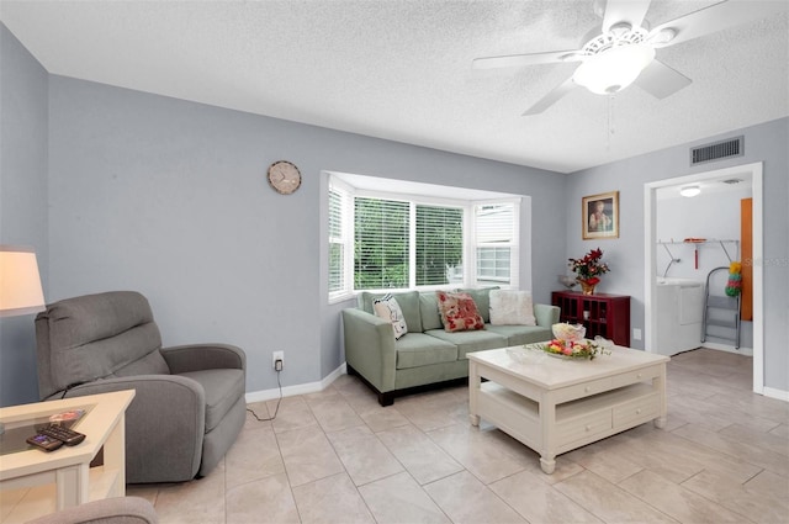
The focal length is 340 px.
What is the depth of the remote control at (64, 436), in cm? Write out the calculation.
Edges: (44, 427), (81, 442)
Actual size across the line of sight ~ 13.6 cm
Apparent size = sqrt((81 - 44)**2 + (442 - 427)**2) = 40 px
Depth = focal length * actual size / apparent size = 340 * 13.6 / 40 = 115.6 cm
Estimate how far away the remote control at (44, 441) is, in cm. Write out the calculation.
Edges: (29, 437), (59, 448)
Actual size across the line of sight ~ 10.6 cm
Apparent size = sqrt((59 - 29)**2 + (448 - 437)**2) = 32 px
Depth = focal length * actual size / apparent size = 340 * 10.6 / 32 = 112.6 cm
